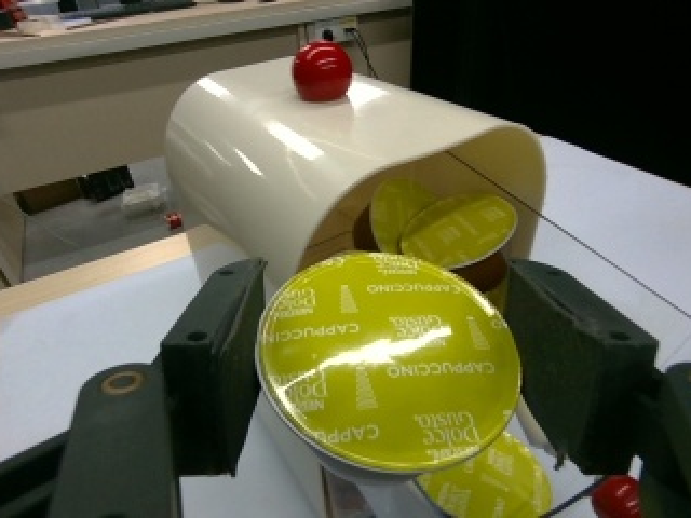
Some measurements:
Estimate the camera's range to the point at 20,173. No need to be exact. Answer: ~1466 mm
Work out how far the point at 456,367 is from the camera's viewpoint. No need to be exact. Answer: ~88 mm
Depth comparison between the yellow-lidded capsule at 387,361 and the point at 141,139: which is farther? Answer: the point at 141,139
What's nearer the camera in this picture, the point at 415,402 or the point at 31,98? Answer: the point at 415,402
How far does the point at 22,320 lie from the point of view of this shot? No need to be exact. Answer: ~425 mm
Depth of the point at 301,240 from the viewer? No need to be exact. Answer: ~143 mm
